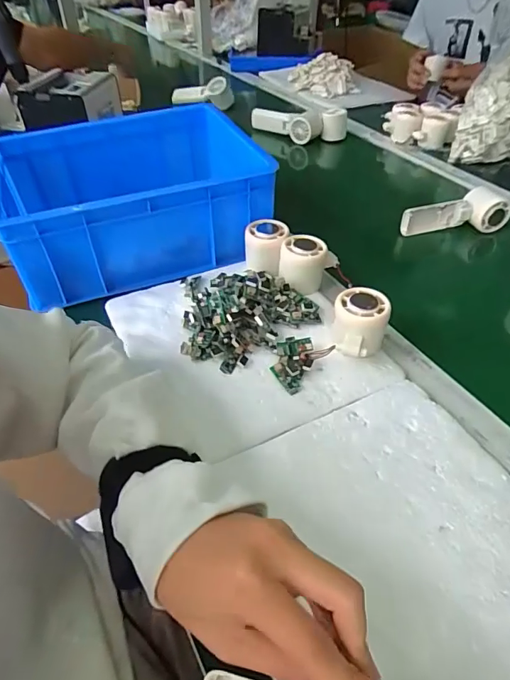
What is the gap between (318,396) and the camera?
1.431 ft

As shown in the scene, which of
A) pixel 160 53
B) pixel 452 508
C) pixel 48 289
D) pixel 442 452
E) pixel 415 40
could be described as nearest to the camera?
pixel 452 508

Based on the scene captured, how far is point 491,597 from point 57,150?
724 mm

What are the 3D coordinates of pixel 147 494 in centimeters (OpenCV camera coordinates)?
(-6.6, 9.6, 26.7)

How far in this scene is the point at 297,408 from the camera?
425mm

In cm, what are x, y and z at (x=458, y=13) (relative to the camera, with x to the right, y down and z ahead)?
(54.1, -86.7, 122.0)

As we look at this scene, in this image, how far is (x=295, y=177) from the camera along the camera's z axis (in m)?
1.048

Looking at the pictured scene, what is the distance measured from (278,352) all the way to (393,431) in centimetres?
13.8

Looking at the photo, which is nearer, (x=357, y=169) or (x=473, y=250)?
(x=473, y=250)

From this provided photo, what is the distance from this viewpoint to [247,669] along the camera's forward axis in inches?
8.68

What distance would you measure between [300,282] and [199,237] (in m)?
0.143

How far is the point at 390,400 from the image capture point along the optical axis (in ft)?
1.427

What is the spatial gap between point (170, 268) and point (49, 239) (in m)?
0.150

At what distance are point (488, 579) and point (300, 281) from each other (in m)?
0.383

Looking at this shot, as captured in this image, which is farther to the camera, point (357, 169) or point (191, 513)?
point (357, 169)

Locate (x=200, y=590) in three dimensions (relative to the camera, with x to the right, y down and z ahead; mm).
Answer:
(-27, 124, 213)

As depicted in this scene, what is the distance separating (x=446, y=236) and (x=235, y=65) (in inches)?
43.59

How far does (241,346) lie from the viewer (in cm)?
47.1

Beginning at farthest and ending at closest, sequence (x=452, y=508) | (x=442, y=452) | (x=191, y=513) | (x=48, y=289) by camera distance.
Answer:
(x=48, y=289) → (x=442, y=452) → (x=452, y=508) → (x=191, y=513)

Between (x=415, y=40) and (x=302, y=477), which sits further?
(x=415, y=40)

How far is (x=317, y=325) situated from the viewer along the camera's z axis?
514 millimetres

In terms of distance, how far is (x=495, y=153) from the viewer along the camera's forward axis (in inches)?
34.83

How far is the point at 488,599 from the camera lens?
0.304m
